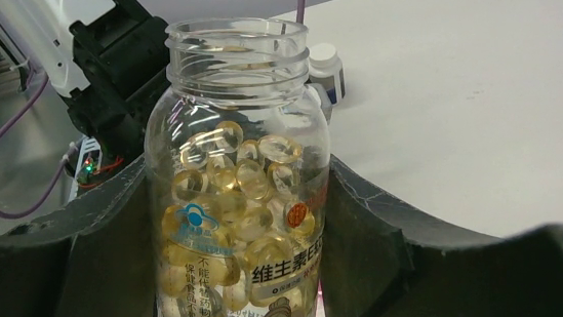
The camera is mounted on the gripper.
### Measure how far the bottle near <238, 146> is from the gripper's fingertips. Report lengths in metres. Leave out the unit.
0.053

